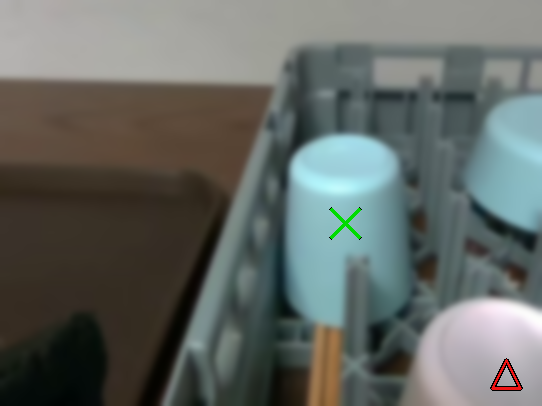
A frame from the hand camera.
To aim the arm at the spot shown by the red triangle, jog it 1.9 in right and 2.0 in down.
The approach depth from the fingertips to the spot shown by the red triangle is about 1.7 in.
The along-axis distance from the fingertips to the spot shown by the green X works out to 5.7 in.
